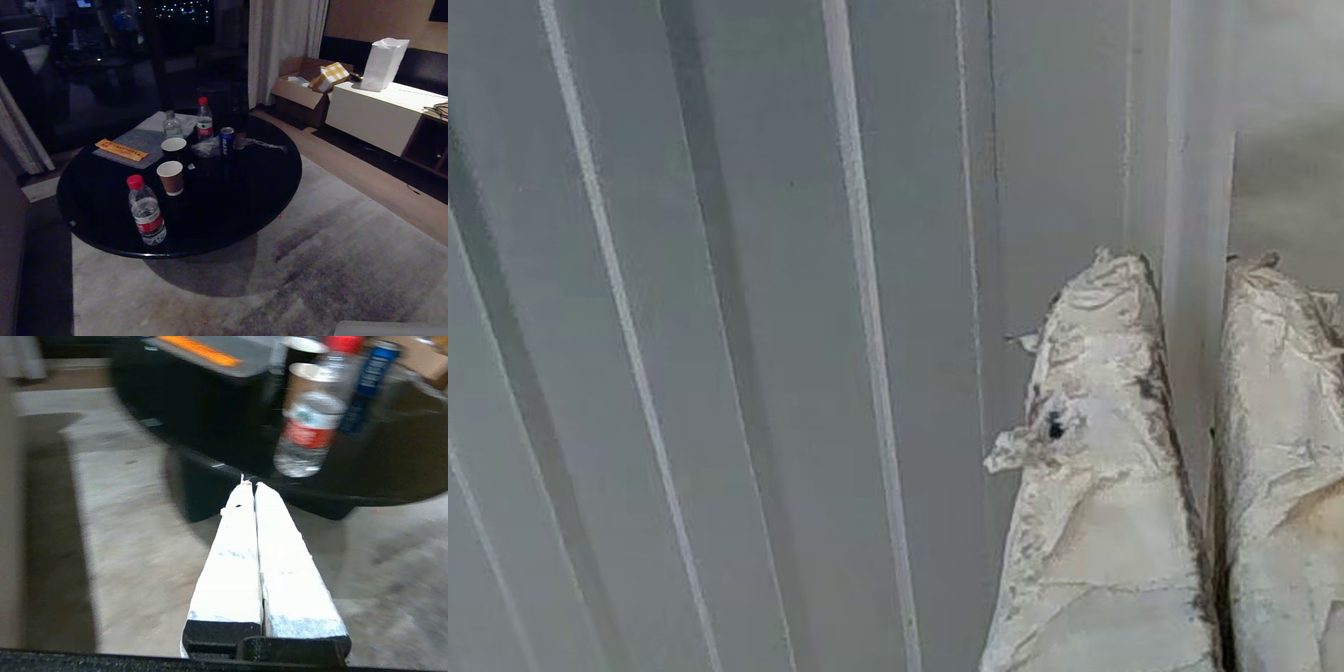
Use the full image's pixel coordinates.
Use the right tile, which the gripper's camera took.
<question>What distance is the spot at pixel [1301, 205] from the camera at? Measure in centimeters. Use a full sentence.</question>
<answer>Relative to the camera, the spot at pixel [1301, 205] sits at a depth of 95.0cm.</answer>
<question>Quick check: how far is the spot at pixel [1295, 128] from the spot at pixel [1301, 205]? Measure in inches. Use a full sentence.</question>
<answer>Measured point to point, the spot at pixel [1295, 128] and the spot at pixel [1301, 205] are 4.3in apart.</answer>
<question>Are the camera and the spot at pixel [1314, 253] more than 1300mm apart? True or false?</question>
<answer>False</answer>
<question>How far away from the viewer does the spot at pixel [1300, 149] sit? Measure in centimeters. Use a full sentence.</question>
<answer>The z-distance from the camera to the spot at pixel [1300, 149] is 99.6cm.</answer>
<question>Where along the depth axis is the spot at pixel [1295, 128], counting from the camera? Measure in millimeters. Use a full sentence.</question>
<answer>The spot at pixel [1295, 128] has a depth from the camera of 1018mm.</answer>
